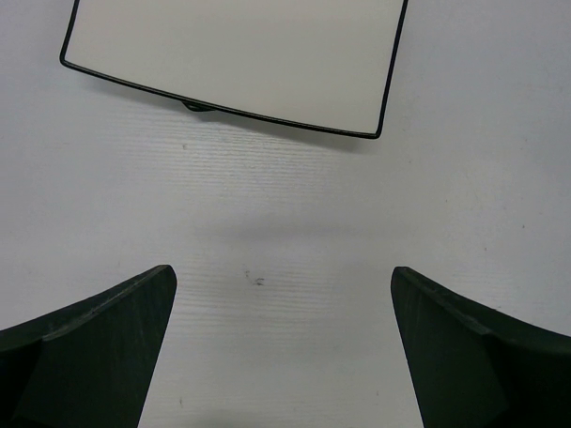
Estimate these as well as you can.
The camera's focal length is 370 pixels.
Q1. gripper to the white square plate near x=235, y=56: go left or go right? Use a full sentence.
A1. The white square plate near x=235, y=56 is positioned to the gripper's left.

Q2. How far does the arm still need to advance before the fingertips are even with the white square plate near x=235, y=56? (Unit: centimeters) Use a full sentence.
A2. The axial distance from the jaws to the white square plate near x=235, y=56 is 16.2cm.

